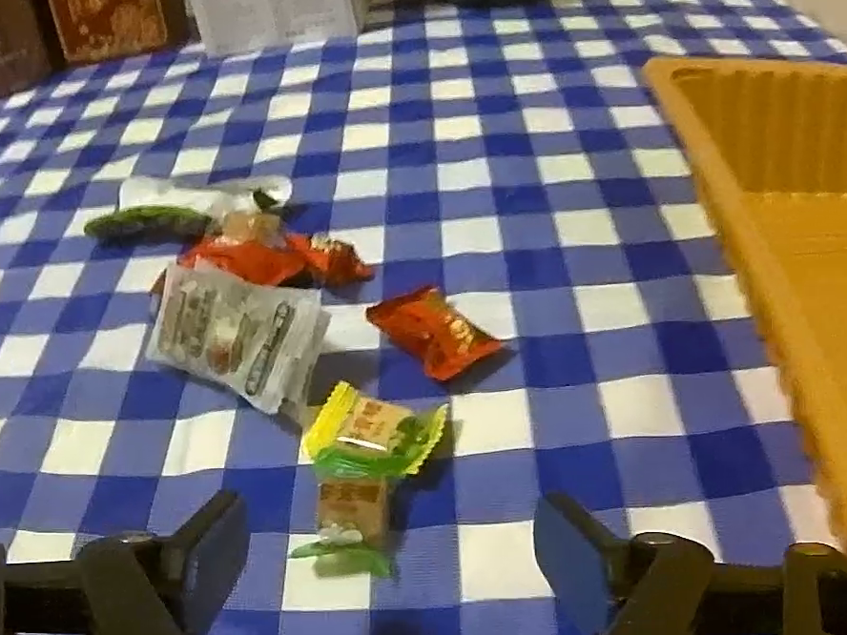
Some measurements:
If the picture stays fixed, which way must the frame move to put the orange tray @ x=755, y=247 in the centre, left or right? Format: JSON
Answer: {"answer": "right"}
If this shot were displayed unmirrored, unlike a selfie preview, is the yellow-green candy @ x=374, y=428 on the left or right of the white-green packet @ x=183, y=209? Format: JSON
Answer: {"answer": "right"}
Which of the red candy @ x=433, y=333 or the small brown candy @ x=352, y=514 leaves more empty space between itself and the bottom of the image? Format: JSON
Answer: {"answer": "the red candy"}
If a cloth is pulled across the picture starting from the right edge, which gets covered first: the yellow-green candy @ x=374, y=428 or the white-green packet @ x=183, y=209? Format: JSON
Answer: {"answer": "the yellow-green candy"}
